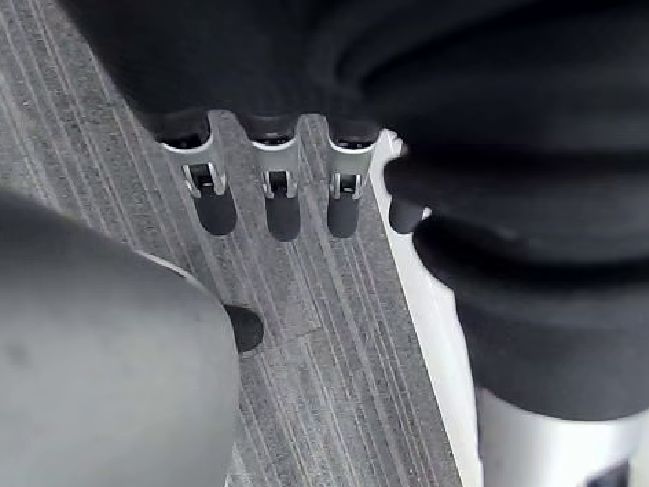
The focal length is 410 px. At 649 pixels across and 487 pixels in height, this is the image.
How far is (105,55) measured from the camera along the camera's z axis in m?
0.086

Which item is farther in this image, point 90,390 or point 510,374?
point 90,390

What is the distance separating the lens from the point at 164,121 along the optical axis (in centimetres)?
11.5

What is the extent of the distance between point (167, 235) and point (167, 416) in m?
0.425

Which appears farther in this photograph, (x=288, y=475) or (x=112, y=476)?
(x=288, y=475)

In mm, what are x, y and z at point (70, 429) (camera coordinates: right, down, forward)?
(-52, 39, 91)

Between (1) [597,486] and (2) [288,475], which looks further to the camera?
(2) [288,475]

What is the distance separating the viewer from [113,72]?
3.64 inches

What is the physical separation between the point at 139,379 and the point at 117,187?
17.07 inches

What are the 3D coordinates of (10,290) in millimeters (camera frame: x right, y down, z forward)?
(-64, 10, 92)

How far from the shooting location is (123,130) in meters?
0.484

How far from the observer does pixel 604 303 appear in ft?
0.174

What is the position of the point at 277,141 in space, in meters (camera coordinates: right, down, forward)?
(-0.017, -0.040, 0.164)

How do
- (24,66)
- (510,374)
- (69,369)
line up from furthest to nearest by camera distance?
(24,66), (69,369), (510,374)

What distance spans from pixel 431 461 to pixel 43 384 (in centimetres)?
64.5

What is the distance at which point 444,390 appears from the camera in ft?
1.948

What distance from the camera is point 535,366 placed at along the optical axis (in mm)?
64

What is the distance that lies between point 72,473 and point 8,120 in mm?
492

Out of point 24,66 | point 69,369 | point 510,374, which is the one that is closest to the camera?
point 510,374

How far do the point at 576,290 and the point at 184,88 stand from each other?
3.02 inches

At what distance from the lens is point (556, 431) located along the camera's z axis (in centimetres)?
6.7

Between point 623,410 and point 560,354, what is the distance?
0.58 inches

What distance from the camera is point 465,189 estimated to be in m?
0.061
